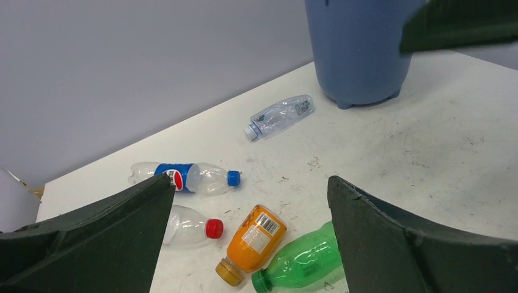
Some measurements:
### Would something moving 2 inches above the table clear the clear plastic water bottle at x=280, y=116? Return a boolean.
True

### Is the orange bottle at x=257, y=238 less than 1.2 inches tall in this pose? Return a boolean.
False

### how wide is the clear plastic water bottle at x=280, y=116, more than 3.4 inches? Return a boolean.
False

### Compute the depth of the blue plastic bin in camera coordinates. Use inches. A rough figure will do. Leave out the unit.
20

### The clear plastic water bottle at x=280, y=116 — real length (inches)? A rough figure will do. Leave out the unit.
7

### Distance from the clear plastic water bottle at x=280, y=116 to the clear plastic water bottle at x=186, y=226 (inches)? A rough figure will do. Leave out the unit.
13

